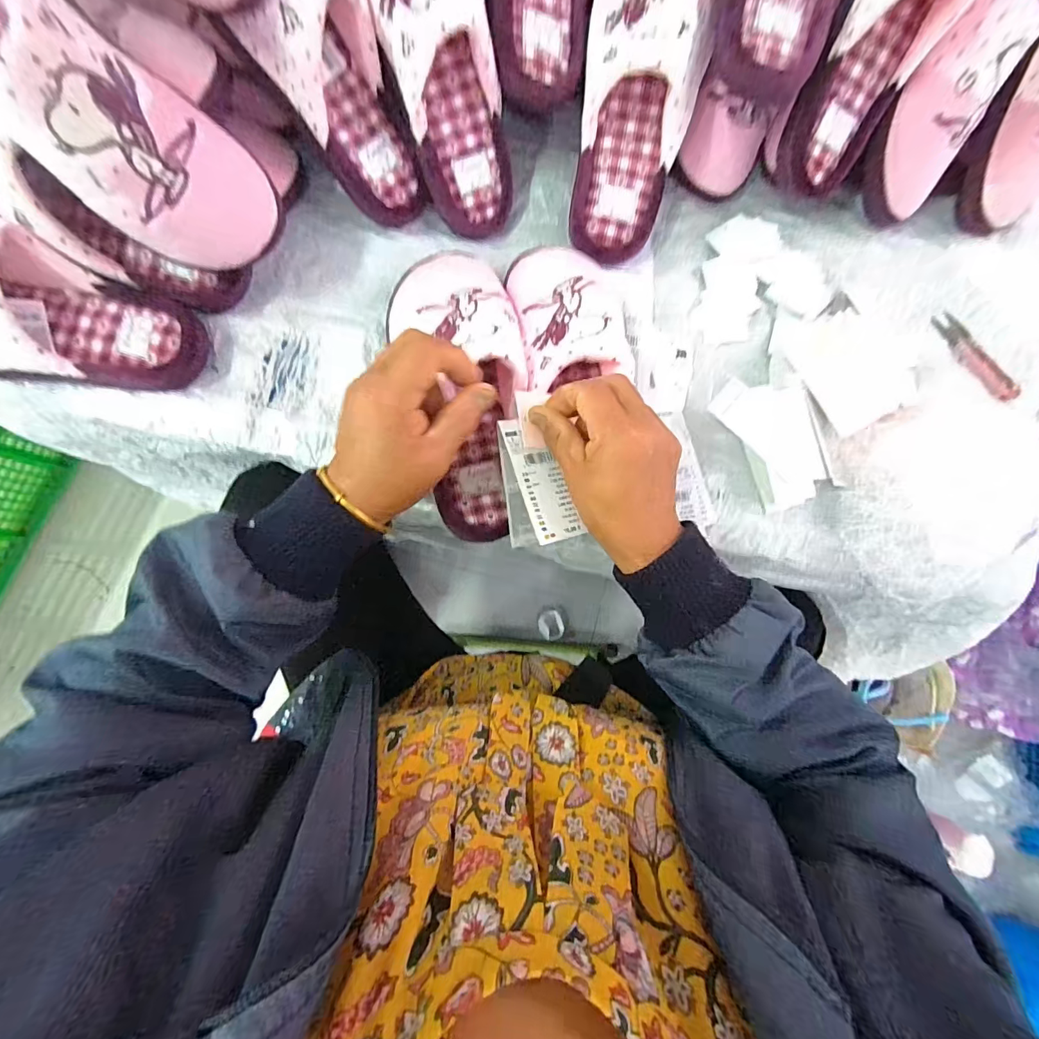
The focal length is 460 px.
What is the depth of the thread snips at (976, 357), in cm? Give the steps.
Opposite edges: (935, 316), (1012, 401)
Physical span across the line of sight ≈ 11.2 cm
Apparent span = sqrt((1012 - 935)^2 + (401 - 316)^2) = 115 px
Distance = focal length * physical span / apparent span = 460 * 11.2 / 115 = 44.8 cm
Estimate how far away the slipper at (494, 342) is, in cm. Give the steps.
Opposite edges: (427, 256), (507, 533)
Physical span across the line of sight ≈ 22.5 cm
Apparent span = sqrt((507 - 427)^2 + (533 - 256)^2) = 288 px
Distance = focal length * physical span / apparent span = 460 * 22.5 / 288 = 35.9 cm
